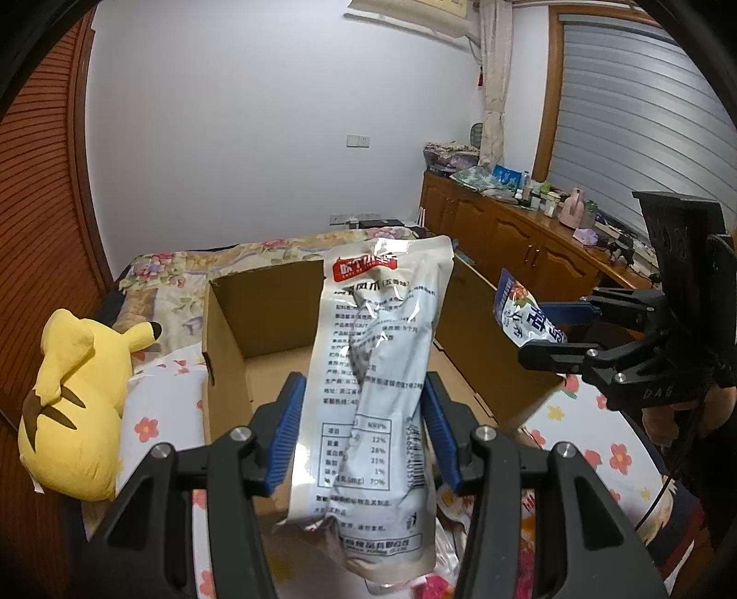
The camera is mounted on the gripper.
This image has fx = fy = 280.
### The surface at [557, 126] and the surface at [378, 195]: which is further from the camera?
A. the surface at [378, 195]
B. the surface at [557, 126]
A. the surface at [378, 195]

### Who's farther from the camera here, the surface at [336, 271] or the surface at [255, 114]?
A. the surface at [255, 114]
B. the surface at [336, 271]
A. the surface at [255, 114]

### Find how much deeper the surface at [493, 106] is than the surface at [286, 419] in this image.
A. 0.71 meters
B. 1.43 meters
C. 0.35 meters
B. 1.43 meters

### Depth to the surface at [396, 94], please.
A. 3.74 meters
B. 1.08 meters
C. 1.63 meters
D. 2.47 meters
C. 1.63 meters

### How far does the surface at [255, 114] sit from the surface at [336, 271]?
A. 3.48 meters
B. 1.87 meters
B. 1.87 meters

